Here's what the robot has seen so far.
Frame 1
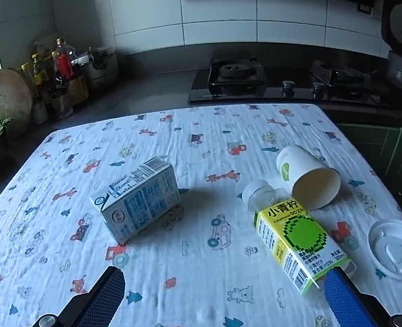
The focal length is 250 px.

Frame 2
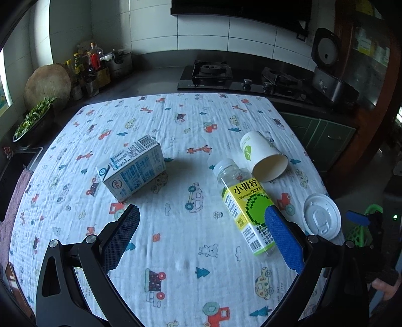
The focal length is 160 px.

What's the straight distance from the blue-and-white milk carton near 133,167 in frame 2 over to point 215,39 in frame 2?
Approximately 98.7 cm.

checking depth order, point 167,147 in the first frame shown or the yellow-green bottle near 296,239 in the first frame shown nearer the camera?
The yellow-green bottle near 296,239 in the first frame shown.

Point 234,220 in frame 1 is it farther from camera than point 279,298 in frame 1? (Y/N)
Y.

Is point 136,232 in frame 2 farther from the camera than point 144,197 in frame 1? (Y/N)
N.

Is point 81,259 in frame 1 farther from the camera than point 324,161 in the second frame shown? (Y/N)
N.

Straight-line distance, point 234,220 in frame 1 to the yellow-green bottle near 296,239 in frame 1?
Approximately 10.2 cm.

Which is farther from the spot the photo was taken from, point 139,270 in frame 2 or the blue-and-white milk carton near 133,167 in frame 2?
The blue-and-white milk carton near 133,167 in frame 2.

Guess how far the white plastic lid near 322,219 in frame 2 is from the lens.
Approximately 20.5 cm.

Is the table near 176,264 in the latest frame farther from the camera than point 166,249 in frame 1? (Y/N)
N.

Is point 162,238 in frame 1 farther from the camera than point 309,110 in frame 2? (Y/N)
N.

